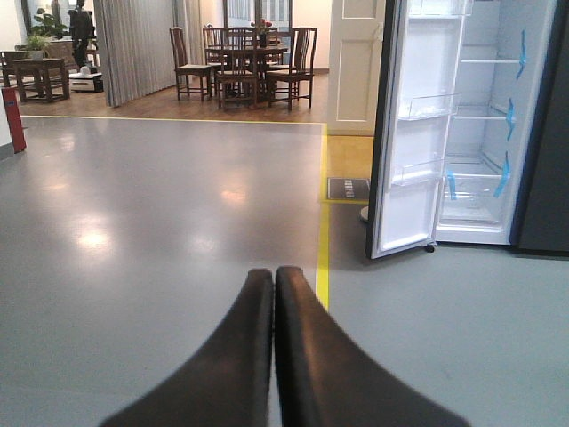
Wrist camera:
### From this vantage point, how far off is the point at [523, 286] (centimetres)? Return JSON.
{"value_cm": 177}

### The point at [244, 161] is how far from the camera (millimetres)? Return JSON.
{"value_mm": 3497}

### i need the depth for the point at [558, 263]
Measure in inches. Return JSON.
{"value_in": 77}

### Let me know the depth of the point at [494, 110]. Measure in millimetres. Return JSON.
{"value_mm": 2209}

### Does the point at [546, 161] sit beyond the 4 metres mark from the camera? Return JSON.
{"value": false}

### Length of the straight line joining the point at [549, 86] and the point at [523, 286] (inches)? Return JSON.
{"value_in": 32}

